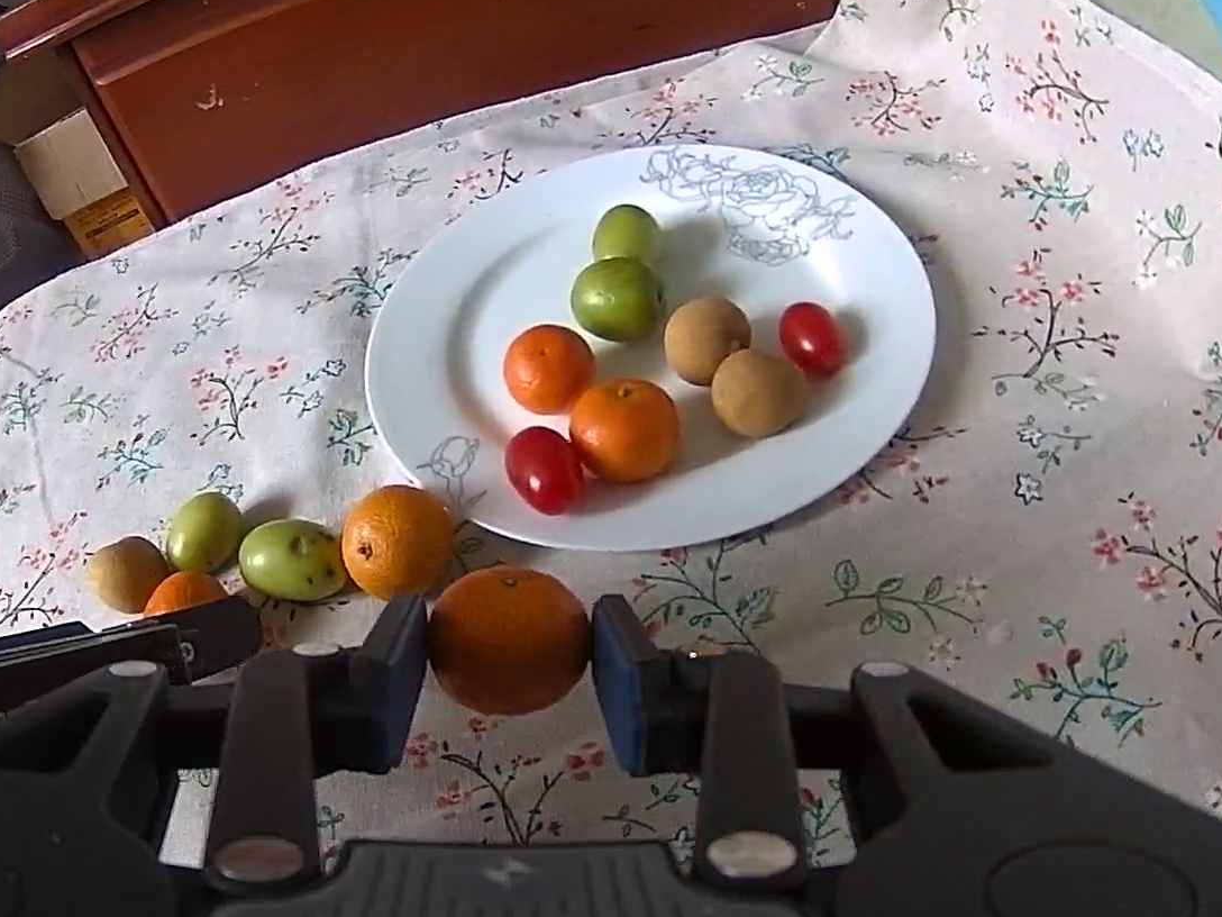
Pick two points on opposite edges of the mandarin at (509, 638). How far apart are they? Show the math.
True size ≈ 2.5 cm
Opposite edges: (509, 565), (509, 715)
Size in the image = 715 − 565 = 150 px
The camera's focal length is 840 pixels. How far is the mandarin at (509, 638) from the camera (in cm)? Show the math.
Depth = focal length × true size / size in the image = 840 × 2.5 / 150 = 14.0 cm
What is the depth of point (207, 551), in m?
0.271
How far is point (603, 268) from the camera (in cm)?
28.2
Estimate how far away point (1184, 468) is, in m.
0.196
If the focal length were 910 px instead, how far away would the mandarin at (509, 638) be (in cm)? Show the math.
Depth = focal length × true size / size in the image = 910 × 2.5 / 150 = 15.2 cm
